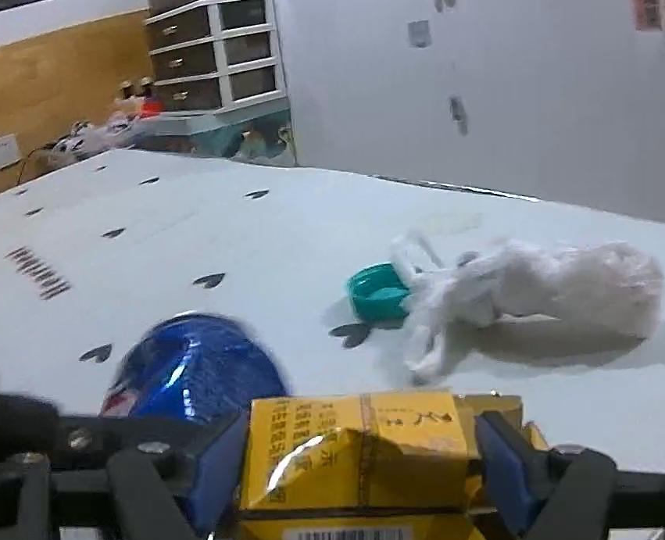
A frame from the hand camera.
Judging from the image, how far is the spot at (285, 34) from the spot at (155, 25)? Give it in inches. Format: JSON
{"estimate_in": 14.4}
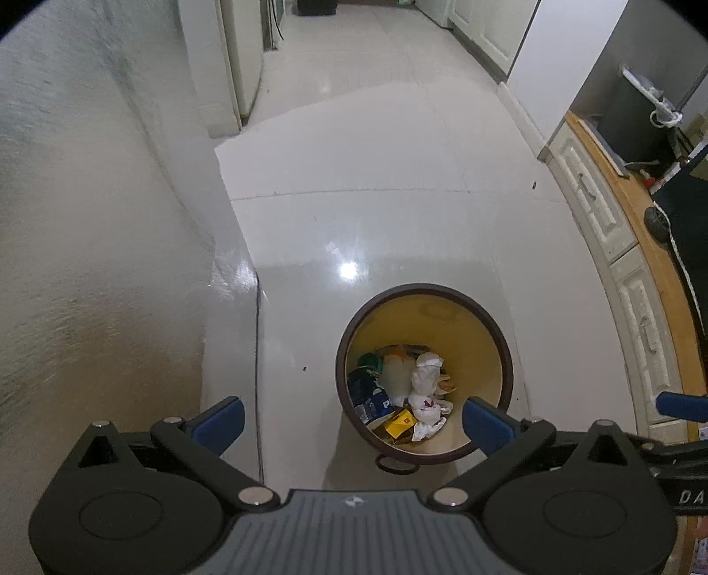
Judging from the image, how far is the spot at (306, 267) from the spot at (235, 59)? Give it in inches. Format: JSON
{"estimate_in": 26.3}
